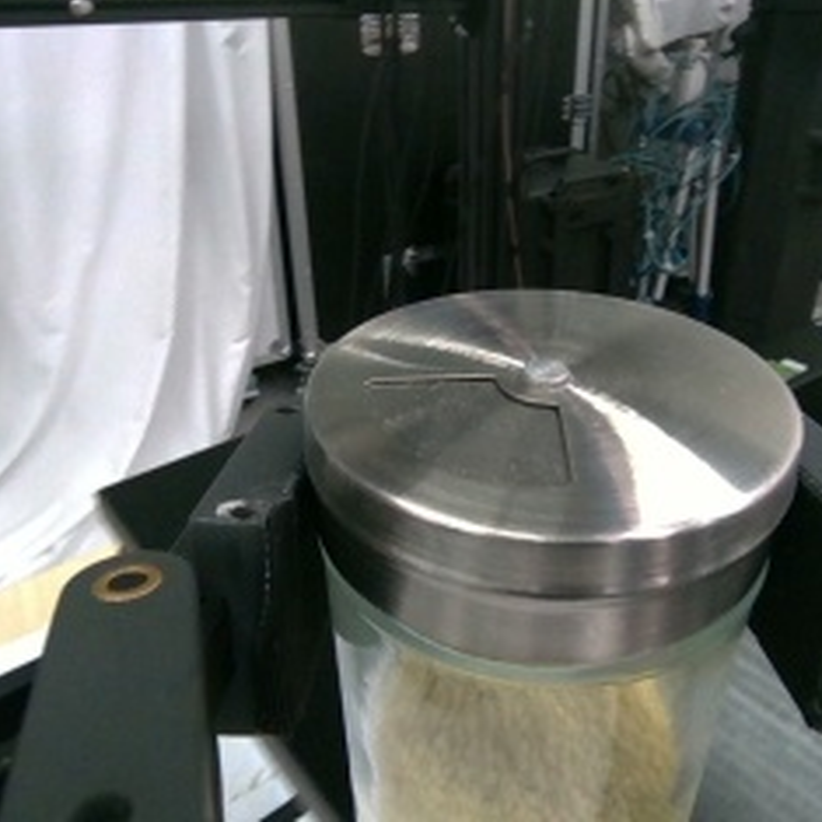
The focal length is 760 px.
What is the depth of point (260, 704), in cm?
7.6
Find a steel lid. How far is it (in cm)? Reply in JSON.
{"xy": [554, 431], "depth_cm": 7.8}
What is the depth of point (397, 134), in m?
1.921
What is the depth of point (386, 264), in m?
2.056
